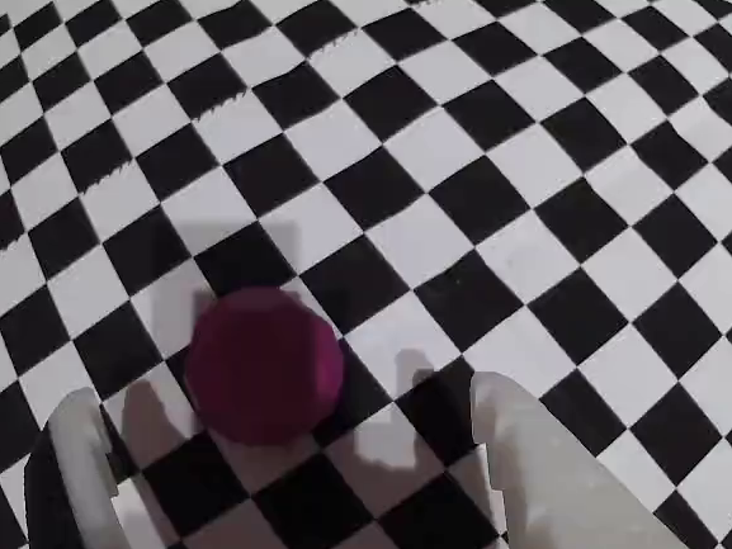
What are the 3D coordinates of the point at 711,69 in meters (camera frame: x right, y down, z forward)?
(0.118, -0.072, 0.206)

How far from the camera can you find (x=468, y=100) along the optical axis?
0.20m

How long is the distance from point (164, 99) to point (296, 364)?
0.11 meters

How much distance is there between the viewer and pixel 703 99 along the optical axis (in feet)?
0.66

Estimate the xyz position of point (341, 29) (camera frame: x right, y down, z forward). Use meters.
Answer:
(-0.009, -0.078, 0.211)

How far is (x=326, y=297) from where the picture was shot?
0.17m

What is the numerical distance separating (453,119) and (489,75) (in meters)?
0.02

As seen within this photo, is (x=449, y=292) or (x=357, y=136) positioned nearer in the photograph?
(x=449, y=292)

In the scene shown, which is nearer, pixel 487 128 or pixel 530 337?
pixel 530 337

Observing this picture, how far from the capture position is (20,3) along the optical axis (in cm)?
23.1

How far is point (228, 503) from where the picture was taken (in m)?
0.15

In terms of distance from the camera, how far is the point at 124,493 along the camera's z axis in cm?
15.0

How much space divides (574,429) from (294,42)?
14.2 cm

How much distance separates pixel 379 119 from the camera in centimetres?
19.5

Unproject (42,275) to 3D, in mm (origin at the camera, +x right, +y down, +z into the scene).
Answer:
(-92, 0, 176)

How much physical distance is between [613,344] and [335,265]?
0.07 meters

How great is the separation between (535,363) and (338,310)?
0.163 feet

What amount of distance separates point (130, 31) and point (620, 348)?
0.615ft

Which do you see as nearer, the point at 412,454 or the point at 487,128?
the point at 412,454

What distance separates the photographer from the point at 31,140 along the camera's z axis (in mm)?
197

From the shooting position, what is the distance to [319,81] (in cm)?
20.2
